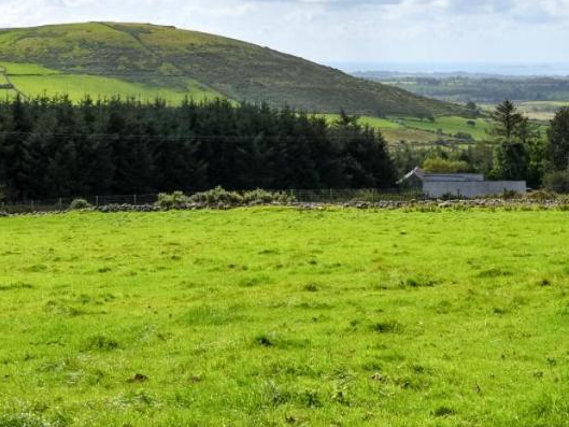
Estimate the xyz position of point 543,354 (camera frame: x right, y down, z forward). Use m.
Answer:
(5.48, 2.98, 15.17)

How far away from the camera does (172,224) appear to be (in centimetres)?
4980

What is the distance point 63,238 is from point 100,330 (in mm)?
25478

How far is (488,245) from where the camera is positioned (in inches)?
1301

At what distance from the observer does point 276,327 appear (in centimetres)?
1935

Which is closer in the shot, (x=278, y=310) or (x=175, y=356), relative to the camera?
(x=175, y=356)

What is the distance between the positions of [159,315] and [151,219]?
1291 inches

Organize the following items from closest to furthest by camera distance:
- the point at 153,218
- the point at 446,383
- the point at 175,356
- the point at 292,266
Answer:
the point at 446,383 < the point at 175,356 < the point at 292,266 < the point at 153,218

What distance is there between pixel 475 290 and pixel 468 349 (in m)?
6.65

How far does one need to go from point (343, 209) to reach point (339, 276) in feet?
100

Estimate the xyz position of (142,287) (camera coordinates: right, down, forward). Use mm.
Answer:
(-4740, 2494, 26869)

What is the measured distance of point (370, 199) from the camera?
71.0 metres

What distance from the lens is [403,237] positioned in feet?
124

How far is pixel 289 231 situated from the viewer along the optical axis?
4233cm

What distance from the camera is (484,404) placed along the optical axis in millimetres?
12305

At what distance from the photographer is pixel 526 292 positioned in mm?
21923

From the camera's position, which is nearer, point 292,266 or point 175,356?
point 175,356

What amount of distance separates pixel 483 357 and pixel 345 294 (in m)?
8.54

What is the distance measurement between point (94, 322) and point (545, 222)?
28642mm

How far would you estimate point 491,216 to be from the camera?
4679 cm

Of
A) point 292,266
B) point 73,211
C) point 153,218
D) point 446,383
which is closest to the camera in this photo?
point 446,383

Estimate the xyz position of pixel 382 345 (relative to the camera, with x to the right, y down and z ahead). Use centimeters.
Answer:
(230, 301, 1699)

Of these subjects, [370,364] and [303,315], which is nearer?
[370,364]
